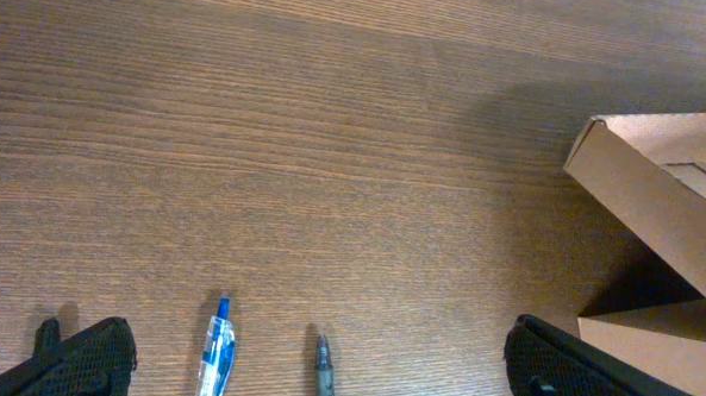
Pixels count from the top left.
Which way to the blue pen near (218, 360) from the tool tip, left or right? left
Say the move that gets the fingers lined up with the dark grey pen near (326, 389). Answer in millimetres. right by 1 and down by 116
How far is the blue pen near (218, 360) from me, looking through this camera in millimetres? 203
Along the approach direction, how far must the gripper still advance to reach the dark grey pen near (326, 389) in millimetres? 76
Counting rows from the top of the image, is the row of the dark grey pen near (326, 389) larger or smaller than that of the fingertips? larger
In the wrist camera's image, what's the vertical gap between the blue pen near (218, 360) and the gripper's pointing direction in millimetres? down by 93
